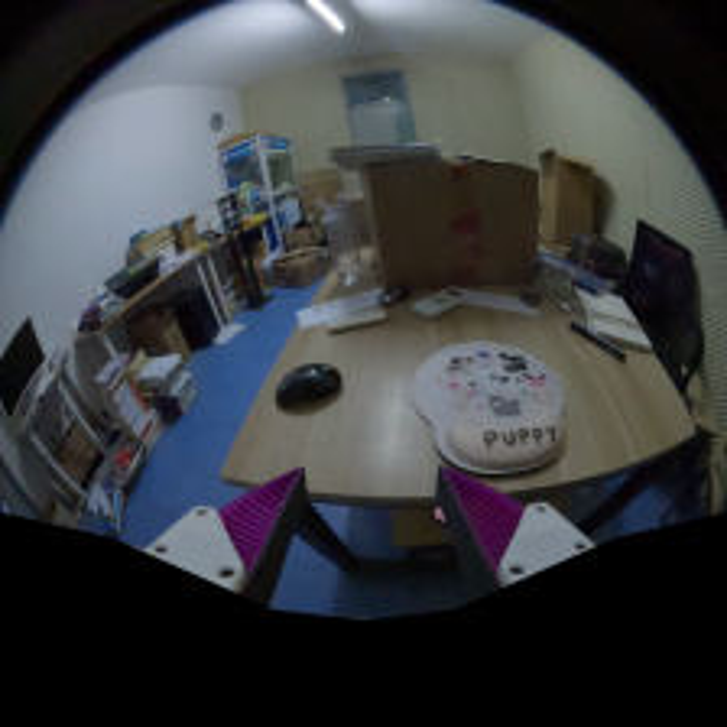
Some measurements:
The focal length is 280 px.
i need the depth for the spot at x=219, y=556
(Unit: inches) Number only.
Answer:
2.5
Depth to the wooden table at x=365, y=446, please. (Unit: inches) Number only. (Use "absent" if it's out of view.)
Answer:
13.2
So how far away from us is the spot at x=128, y=407 in this picture (inches)? Number only.
Answer:
46.0
How far away does the black mouse at x=309, y=384 sit from the point where this was shot (inches)? Number only. (Use "absent" if it's out of view.)
Answer:
15.9
Find a large cardboard box and give the pixel. (Use "absent" if it's out of view.)
Answer:
x=449, y=228
